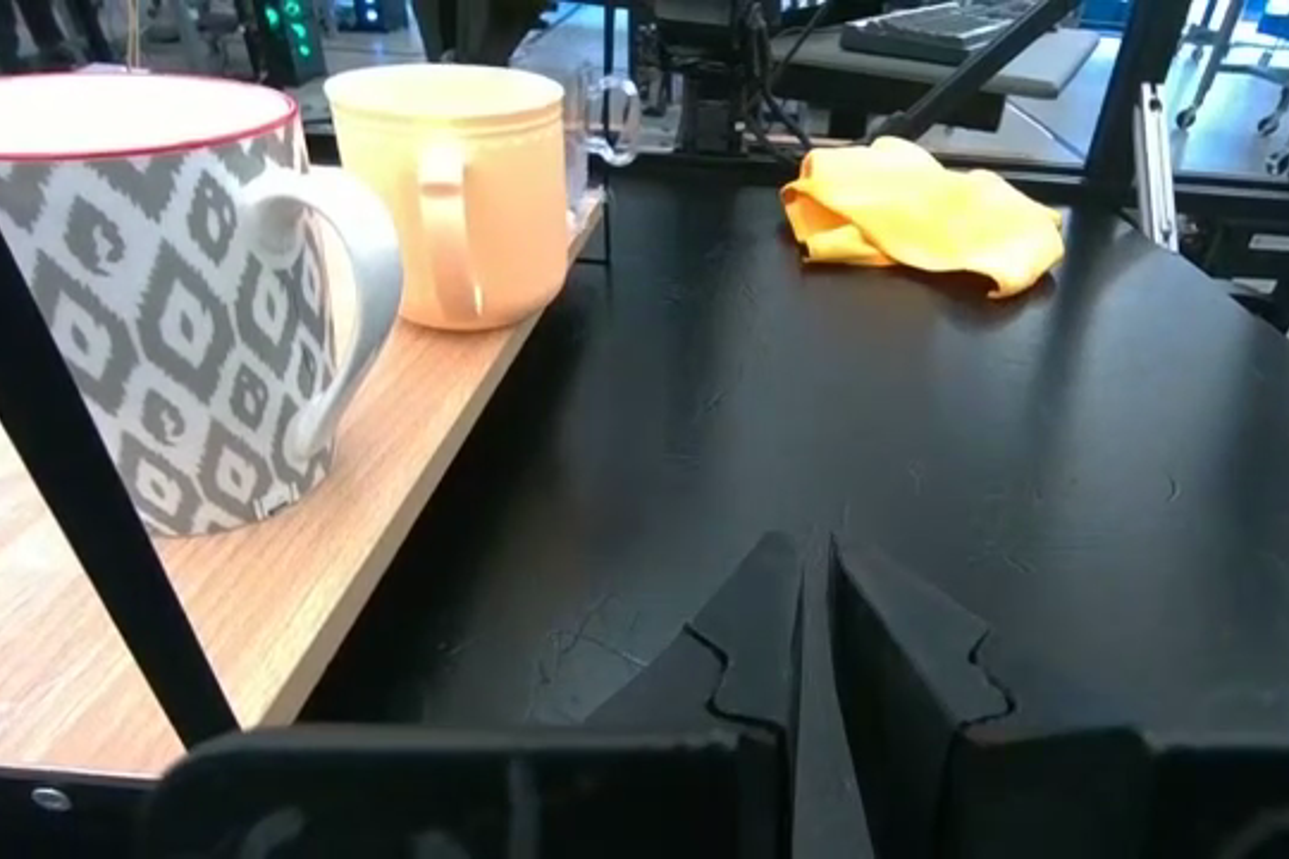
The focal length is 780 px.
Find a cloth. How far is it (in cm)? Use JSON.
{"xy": [915, 213], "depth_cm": 55.3}
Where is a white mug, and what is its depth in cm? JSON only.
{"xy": [139, 301], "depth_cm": 14.4}
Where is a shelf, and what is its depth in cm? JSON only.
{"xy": [258, 623], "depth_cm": 16.0}
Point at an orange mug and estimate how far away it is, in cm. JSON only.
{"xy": [452, 194], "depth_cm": 25.4}
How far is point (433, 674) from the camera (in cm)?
23.3
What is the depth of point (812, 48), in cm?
96.5
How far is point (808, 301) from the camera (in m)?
0.48
